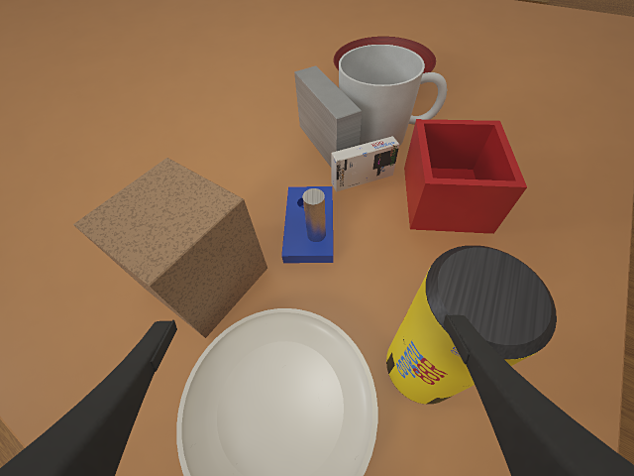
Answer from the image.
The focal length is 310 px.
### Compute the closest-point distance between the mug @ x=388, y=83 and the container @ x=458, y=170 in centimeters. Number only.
2.8

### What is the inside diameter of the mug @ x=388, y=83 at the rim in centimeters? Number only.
8.8

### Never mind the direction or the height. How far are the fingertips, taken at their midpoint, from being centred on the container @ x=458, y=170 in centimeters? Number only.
23.5

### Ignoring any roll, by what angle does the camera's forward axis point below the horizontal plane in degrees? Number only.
55

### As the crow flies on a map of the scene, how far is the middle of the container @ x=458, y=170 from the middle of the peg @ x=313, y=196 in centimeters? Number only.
15.2

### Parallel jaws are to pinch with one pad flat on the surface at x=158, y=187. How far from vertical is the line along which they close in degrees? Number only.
0

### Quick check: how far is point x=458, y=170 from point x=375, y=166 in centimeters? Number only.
9.8

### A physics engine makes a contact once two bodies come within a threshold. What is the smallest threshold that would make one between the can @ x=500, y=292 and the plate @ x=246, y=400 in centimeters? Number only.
1.5

